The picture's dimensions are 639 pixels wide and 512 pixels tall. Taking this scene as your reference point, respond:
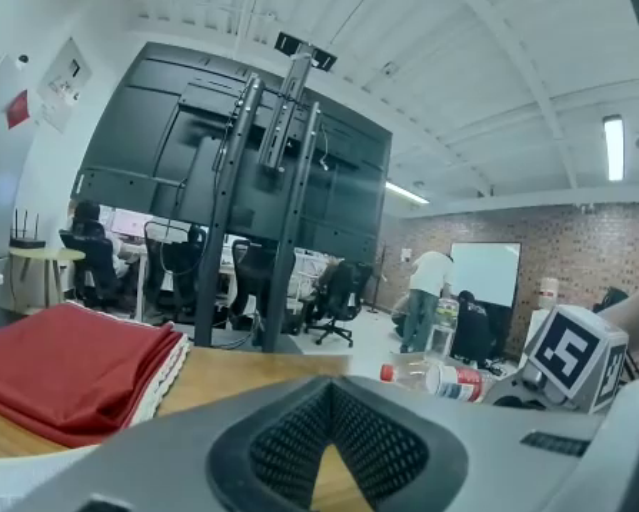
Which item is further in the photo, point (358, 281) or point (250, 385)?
point (358, 281)

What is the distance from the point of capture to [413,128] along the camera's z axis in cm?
252.8

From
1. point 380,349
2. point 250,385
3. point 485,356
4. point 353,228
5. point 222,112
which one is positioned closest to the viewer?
point 250,385

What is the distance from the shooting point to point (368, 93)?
220.7cm

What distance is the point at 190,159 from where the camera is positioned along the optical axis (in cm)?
65.6

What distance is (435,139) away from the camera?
2.695 m

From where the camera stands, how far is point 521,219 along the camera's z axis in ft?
9.485

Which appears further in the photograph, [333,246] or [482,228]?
[482,228]

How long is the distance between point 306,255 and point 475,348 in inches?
114.05

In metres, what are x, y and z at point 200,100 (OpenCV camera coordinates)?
(-0.394, -0.515, 0.584)

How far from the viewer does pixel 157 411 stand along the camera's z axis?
0.197 meters

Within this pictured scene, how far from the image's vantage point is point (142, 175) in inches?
23.17

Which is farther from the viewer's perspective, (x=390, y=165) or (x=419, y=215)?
(x=419, y=215)

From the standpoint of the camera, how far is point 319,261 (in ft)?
12.223

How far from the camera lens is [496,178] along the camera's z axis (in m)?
3.115

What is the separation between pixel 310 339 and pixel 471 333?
1.927m

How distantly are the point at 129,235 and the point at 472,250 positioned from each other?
5110 millimetres

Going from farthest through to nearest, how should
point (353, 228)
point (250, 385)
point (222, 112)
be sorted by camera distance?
point (353, 228) > point (222, 112) > point (250, 385)

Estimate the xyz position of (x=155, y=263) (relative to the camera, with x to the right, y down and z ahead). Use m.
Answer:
(-1.361, 0.054, 1.556)

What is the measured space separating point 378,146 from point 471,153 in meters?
2.905

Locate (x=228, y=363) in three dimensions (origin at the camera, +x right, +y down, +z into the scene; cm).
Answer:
(-17.3, 20.1, 36.2)

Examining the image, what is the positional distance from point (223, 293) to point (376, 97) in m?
3.087

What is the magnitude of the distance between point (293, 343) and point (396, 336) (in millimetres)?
2979
